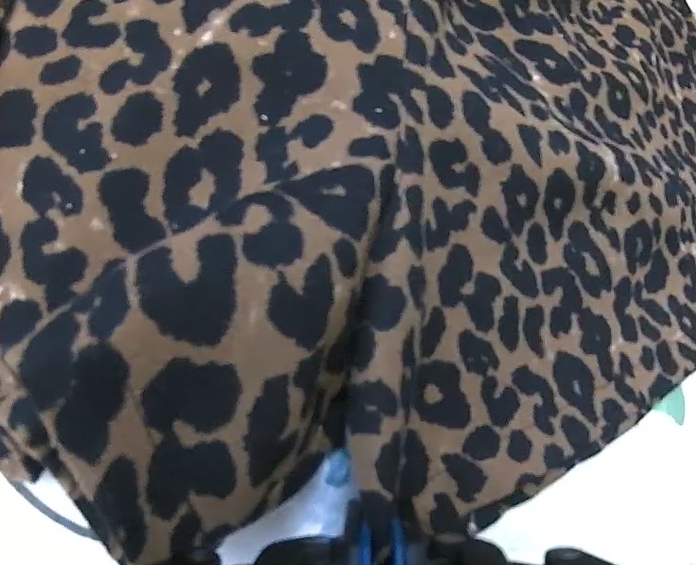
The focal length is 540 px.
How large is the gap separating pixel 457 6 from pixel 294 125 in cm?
10.4

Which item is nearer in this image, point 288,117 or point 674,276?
point 288,117

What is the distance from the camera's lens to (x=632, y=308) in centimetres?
22.0

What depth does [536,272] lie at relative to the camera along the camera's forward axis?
0.656 feet

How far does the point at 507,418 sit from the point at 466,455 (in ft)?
0.072

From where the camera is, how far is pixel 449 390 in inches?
6.87

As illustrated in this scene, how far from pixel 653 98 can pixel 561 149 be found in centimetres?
11.7

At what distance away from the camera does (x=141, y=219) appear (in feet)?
0.457

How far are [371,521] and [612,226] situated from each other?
6.84 inches

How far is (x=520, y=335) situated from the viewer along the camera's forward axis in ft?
0.625

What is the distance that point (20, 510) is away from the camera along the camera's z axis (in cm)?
12.0

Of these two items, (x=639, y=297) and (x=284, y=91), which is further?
(x=639, y=297)

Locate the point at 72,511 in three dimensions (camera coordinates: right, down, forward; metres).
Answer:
(-0.079, 0.060, 0.127)

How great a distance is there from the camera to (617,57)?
25.2 cm

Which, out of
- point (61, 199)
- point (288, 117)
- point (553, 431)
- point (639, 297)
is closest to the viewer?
point (61, 199)

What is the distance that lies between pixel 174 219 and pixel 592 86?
0.205 metres

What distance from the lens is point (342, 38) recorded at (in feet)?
0.550

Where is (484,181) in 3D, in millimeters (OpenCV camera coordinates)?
(48, -38, 189)

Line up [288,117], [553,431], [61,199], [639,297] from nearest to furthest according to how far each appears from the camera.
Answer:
[61,199] < [288,117] < [553,431] < [639,297]

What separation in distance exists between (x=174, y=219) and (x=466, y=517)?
13.5 cm

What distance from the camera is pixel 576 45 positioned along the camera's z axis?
0.236 m

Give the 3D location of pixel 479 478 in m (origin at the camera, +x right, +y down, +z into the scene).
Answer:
(0.046, 0.067, 0.174)
